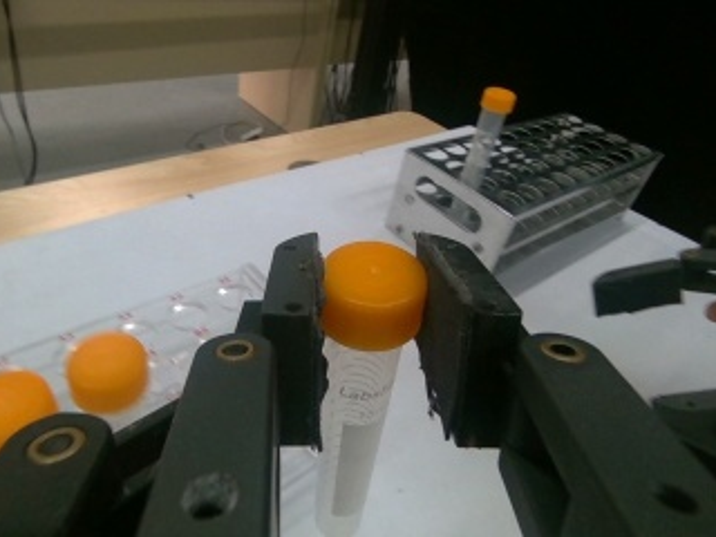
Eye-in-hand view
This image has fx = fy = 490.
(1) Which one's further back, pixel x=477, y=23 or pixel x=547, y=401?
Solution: pixel x=477, y=23
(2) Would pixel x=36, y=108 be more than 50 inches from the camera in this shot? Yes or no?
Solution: Yes
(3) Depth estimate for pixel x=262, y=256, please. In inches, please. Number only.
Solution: 14.2
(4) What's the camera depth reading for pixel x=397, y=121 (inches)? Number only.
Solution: 26.2
